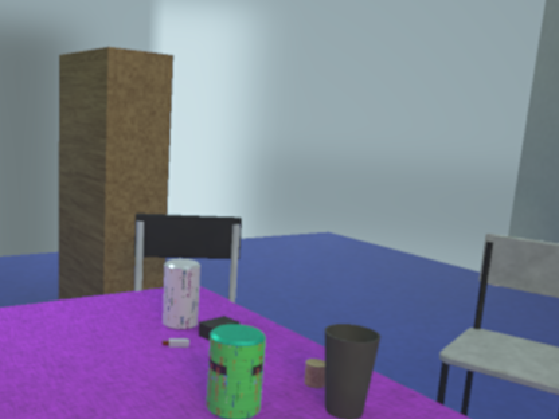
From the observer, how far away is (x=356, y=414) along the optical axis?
0.80 metres

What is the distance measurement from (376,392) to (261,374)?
0.21 metres

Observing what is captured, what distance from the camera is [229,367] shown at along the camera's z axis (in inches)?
29.45

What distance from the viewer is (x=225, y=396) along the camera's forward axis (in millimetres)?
754

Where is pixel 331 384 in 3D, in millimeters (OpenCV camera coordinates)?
(69, 238, 796)

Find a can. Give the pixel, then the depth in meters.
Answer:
(235,371), 0.748 meters

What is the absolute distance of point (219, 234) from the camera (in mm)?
2349

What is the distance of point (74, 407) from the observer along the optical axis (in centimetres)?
75.3

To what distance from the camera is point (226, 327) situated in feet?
2.62

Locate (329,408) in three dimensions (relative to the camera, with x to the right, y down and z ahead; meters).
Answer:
(0.068, 0.274, 0.804)

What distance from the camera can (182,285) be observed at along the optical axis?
1.06 metres

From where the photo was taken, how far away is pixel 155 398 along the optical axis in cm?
80.2

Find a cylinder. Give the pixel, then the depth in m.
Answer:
(315,374), 0.881 m
